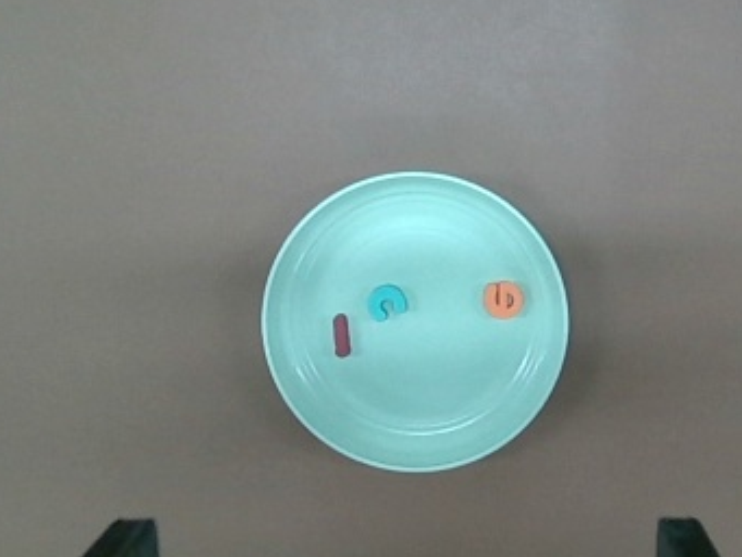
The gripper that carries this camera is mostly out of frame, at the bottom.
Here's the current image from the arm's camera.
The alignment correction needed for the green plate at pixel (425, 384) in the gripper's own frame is 0.016 m to the left and 0.085 m down.
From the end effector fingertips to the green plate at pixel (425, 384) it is 0.410 m.
